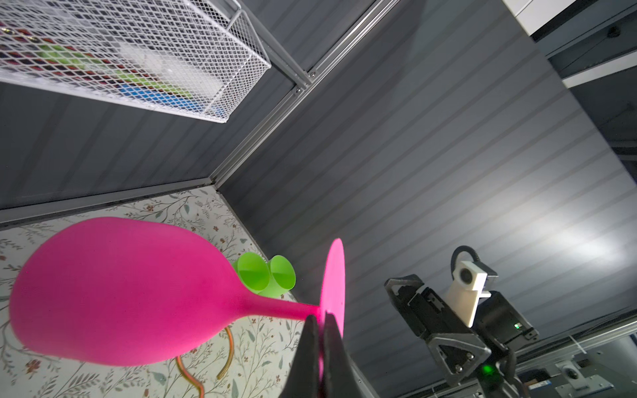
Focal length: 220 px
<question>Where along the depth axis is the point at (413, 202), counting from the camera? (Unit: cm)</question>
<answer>67.6 cm</answer>
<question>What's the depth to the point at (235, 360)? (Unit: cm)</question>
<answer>50.2 cm</answer>
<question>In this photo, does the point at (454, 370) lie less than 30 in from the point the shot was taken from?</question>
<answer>Yes</answer>
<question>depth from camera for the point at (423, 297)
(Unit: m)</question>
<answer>0.380 m</answer>
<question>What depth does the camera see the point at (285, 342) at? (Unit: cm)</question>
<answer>63.9 cm</answer>
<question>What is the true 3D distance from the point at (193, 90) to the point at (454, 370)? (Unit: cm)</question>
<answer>47.0 cm</answer>
